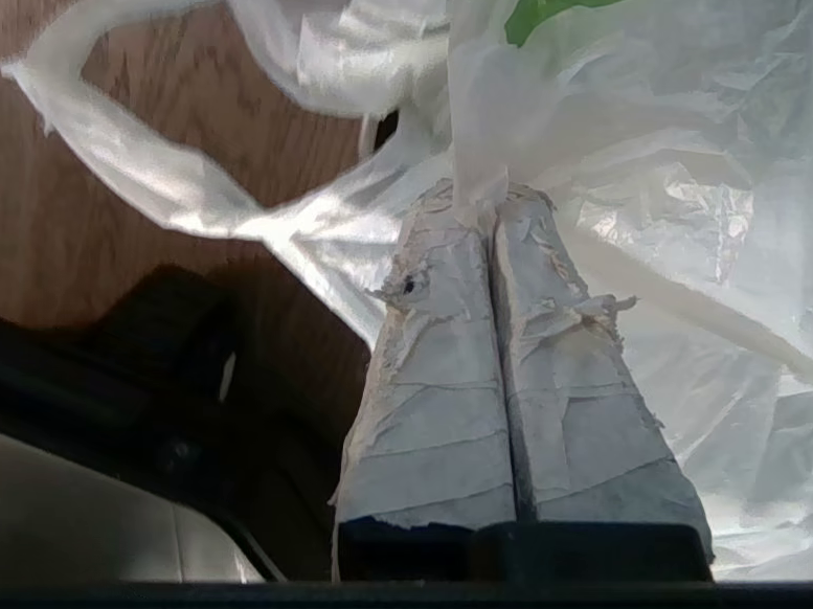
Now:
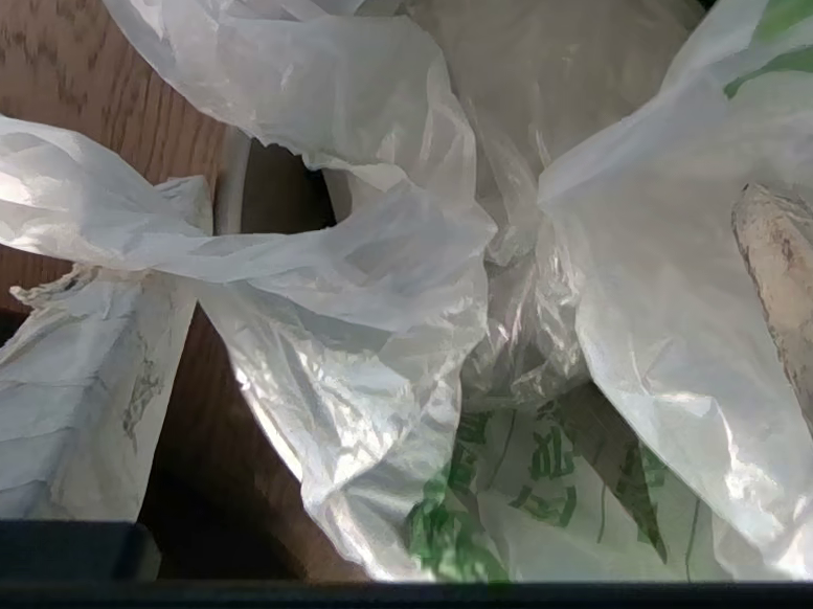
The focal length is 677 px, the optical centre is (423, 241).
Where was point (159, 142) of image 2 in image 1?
[315, 141]
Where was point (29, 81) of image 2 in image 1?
[216, 86]
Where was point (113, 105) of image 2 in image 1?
[281, 109]
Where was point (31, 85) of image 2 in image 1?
[218, 90]
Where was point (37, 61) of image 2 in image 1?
[223, 70]
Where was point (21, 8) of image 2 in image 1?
[216, 28]
